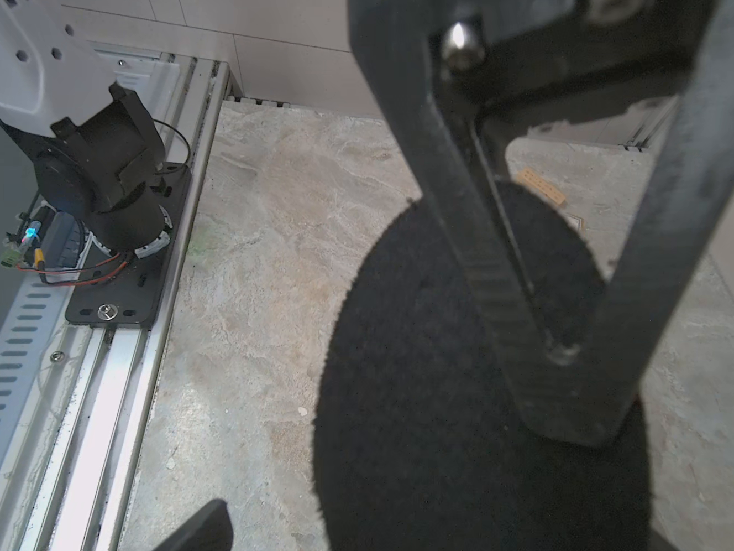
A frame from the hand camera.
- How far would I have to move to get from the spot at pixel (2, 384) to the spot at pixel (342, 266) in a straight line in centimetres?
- 31.3 cm
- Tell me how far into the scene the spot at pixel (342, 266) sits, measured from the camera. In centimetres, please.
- 45.3 cm
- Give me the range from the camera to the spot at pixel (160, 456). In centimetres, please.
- 33.0 cm
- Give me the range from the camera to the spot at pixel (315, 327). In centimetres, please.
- 40.7 cm
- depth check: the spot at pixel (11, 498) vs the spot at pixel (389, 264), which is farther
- The spot at pixel (11, 498)
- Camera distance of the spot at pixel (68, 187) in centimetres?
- 33.6 cm
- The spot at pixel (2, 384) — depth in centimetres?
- 35.2 cm
